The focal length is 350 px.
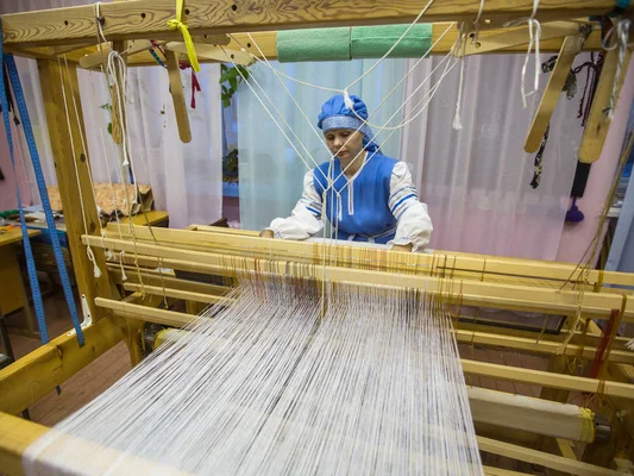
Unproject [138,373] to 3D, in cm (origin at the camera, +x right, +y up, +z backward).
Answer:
(-38, -29, -75)

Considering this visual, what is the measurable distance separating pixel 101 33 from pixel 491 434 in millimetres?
1661

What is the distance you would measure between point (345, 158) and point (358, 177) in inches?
4.1

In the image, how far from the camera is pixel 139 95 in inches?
101

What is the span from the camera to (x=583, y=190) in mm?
2046

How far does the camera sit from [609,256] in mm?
2079

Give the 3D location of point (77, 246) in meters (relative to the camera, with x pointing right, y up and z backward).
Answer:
(-0.74, -0.03, -1.09)

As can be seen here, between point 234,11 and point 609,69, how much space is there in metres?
0.66

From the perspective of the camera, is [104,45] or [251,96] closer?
[104,45]

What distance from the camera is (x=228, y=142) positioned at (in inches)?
101

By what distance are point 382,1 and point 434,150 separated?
1607 mm

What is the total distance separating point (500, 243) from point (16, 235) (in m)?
3.04

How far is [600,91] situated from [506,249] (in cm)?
177

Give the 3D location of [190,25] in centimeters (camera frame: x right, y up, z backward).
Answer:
(-25, 43, -71)

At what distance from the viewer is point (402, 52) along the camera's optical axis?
0.94 meters

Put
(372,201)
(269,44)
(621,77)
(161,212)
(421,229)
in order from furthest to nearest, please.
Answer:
(161,212)
(372,201)
(421,229)
(269,44)
(621,77)

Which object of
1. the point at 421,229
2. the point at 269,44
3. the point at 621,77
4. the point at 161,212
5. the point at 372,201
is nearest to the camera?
the point at 621,77

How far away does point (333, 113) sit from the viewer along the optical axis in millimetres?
1416

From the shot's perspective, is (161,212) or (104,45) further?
(161,212)

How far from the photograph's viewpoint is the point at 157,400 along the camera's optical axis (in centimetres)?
69

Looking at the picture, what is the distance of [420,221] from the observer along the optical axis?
127cm

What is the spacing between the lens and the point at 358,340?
850 mm

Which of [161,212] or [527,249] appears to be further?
[161,212]
